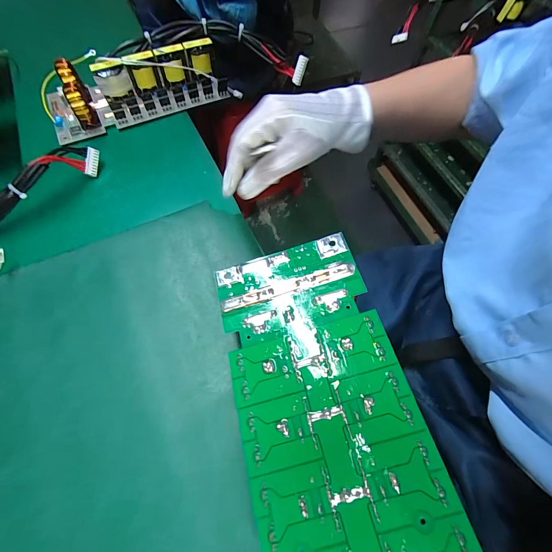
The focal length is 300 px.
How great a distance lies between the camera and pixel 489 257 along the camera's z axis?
29.8 cm

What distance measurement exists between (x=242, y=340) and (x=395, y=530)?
0.535 feet

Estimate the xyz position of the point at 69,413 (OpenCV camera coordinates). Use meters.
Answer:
(-0.186, 0.123, 0.273)

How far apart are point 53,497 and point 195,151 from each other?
41.0 centimetres

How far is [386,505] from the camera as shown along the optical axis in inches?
7.64

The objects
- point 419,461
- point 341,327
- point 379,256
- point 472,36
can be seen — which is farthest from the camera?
point 472,36

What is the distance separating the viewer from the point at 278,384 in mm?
240

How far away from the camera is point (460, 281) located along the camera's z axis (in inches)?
12.37

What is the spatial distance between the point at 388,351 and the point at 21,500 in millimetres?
319

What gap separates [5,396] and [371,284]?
1.422ft

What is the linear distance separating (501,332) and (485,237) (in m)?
0.10

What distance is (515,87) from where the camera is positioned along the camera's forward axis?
27.1cm

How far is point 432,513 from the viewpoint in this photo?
0.19 meters

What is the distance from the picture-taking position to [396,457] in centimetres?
20.5

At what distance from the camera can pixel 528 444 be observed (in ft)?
0.78

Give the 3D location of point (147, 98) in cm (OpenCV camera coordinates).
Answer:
(-19.0, -26.2, 44.8)

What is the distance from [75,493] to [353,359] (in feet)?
0.83

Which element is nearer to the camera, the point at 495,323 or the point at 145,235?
the point at 495,323

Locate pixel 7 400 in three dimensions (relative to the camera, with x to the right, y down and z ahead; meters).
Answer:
(-0.244, 0.114, 0.277)

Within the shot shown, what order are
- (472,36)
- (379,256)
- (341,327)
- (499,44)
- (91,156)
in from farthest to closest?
1. (472,36)
2. (379,256)
3. (91,156)
4. (499,44)
5. (341,327)

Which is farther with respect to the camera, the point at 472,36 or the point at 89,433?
the point at 472,36

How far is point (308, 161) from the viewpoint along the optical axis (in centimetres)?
29.7

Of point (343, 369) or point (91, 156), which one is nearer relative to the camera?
point (343, 369)
